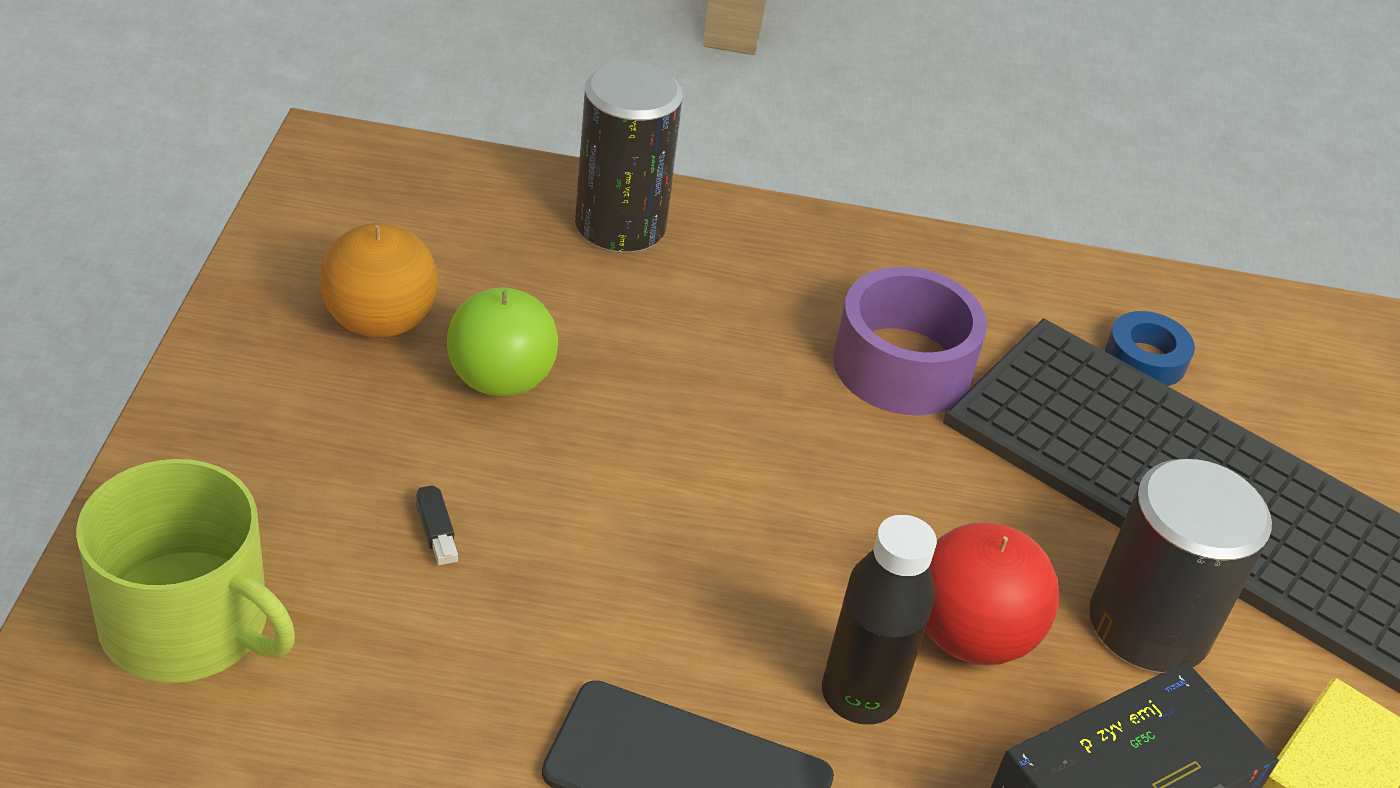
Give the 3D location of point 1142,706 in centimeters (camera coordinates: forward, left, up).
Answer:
(87.1, -22.7, -16.1)

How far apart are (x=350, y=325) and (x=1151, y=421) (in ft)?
1.721

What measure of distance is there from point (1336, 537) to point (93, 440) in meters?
1.463

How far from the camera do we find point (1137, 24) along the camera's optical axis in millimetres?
2964

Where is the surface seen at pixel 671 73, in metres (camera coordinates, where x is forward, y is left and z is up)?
(2.694, 0.045, 0.509)

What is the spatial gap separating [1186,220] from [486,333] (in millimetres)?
1764

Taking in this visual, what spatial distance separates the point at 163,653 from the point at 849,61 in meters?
2.076

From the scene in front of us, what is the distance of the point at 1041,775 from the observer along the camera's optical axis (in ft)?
2.734

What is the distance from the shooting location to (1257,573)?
1.030 m

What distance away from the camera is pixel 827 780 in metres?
0.896

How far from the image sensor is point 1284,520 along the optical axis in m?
1.062

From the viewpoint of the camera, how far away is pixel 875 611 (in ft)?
2.861

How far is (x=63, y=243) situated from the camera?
2.247 meters

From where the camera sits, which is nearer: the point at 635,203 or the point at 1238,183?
the point at 635,203

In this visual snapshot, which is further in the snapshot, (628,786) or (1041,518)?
(1041,518)

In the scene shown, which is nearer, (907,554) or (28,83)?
(907,554)

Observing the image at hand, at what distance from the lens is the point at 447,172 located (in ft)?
4.094
